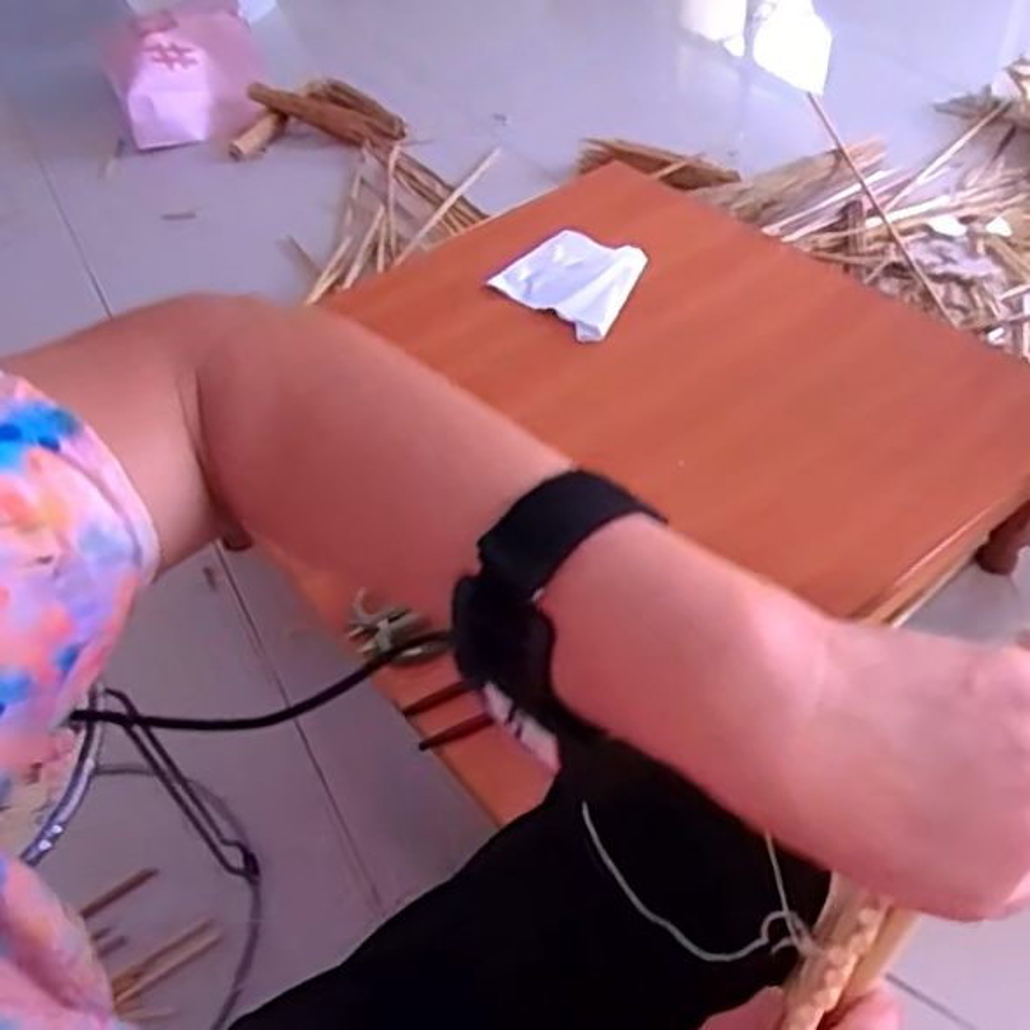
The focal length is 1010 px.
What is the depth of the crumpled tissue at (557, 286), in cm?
122.6
